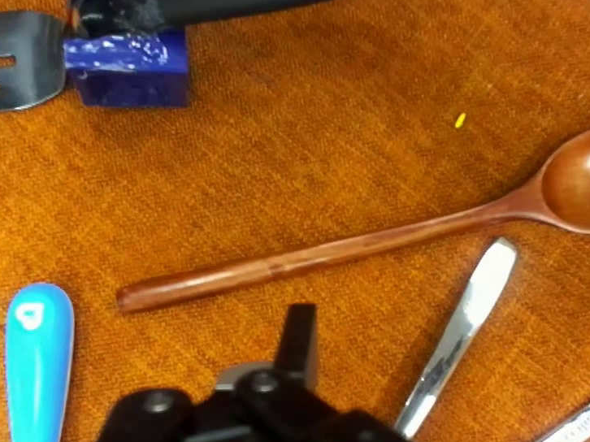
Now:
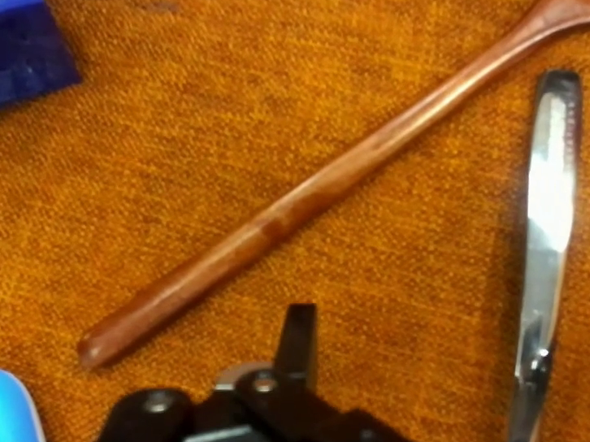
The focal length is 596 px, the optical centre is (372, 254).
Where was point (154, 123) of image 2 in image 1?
[225, 159]
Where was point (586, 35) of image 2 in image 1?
[535, 223]
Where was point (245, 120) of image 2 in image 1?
[287, 184]
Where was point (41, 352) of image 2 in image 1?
[89, 284]
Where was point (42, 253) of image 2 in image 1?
[114, 217]
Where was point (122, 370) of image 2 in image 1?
[140, 318]
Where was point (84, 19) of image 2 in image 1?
[203, 62]
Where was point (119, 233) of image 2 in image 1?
[172, 226]
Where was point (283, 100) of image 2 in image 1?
[318, 181]
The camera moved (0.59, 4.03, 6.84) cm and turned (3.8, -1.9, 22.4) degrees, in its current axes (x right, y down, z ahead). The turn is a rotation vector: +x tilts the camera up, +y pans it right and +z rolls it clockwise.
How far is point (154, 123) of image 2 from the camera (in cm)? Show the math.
Match in image 1: (225, 159)
Lens distortion: small
With the camera's turn undone = (225, 159) rotated by (-3.8, 1.9, -22.4) degrees = (229, 257)
Disparity in y = 257 - 123 = 134 px
Pixels from centre = 257 - 254 = 3 px
Depth = (focal length * move down - pixels from centre * move ahead) / disparity = (596 * 4.03 - 3 * 6.84) / 134 = (2401.88 - 20.52) / 134 = 2381.36 / 134 = 17.8 cm
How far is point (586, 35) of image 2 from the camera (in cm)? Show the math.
Match in image 1: (535, 223)
Lens distortion: small
With the camera's turn undone = (535, 223) rotated by (-3.8, 1.9, -22.4) degrees = (538, 198)
Disparity in y = 198 - 35 = 163 px
Pixels from centre = 198 - 254 = -56 px
Depth = (focal length * move down - pixels from centre * move ahead) / disparity = (596 * 4.03 - (-56) * 6.84) / 163 = (2401.88 - (-383.04)) / 163 = 2784.92 / 163 = 17.1 cm
